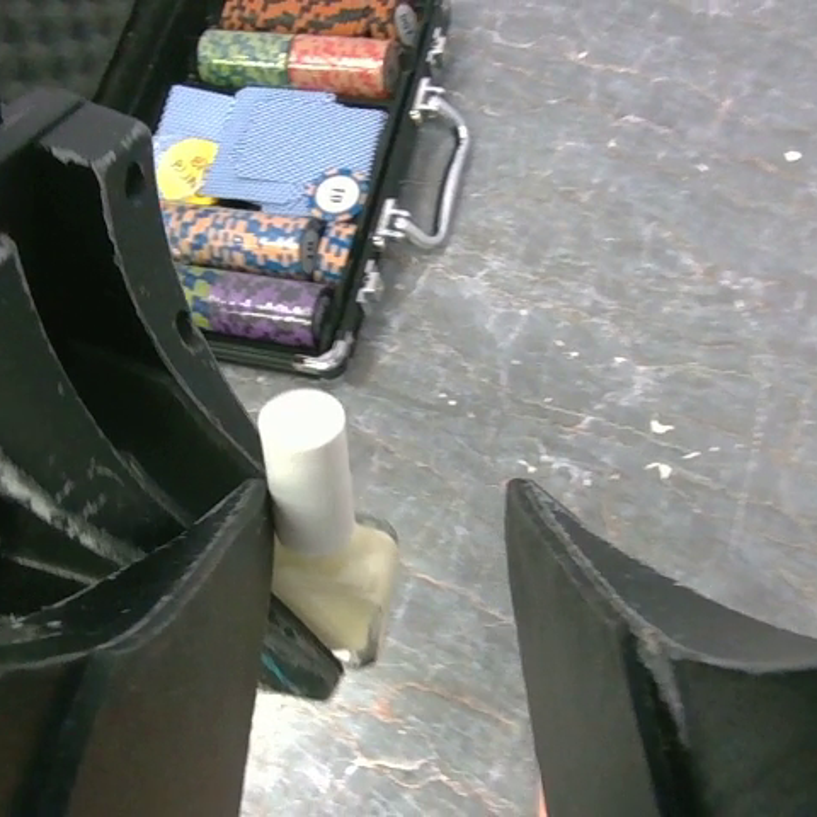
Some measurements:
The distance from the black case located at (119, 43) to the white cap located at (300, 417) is 51.3 cm.
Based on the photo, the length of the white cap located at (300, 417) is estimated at 3.3 cm.
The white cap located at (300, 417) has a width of 1.5 cm.
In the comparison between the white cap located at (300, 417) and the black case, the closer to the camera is the white cap.
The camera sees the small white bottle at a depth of 14.7 cm.
